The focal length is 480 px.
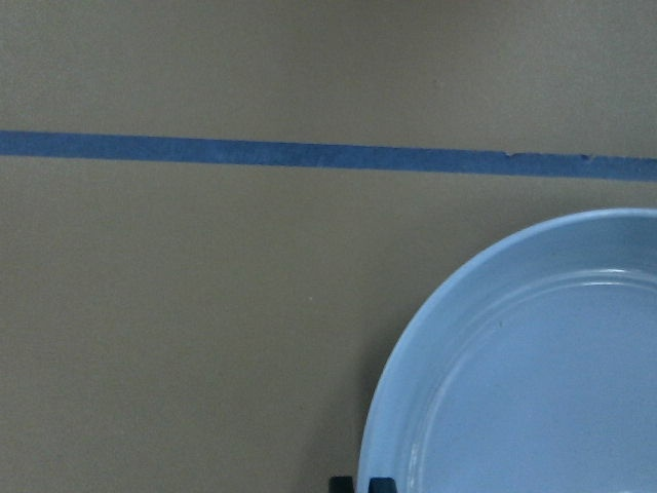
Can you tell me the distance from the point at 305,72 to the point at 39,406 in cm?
15.6

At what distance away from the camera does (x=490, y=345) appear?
171 millimetres

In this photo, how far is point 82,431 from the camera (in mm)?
163

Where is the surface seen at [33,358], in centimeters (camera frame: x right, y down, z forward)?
(-10.3, 3.8, 16.6)

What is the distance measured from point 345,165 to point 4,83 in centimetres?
13.5

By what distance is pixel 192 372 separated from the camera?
0.168 metres

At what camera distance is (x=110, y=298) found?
171mm

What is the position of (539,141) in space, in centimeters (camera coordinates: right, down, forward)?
(8.4, -4.3, 19.1)

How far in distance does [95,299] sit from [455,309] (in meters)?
0.128

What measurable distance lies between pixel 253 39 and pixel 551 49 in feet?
0.405

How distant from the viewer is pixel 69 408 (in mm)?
164

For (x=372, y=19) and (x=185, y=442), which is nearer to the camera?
(x=185, y=442)

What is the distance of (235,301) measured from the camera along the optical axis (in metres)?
0.173

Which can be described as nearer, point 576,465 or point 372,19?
point 576,465

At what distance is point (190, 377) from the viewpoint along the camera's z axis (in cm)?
16.8

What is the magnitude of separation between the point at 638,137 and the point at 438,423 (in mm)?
140

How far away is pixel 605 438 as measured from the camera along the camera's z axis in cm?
16.9

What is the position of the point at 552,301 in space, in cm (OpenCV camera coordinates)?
(8.2, 1.9, 17.4)

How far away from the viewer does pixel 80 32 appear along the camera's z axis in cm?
18.8

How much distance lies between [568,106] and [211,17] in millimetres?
149
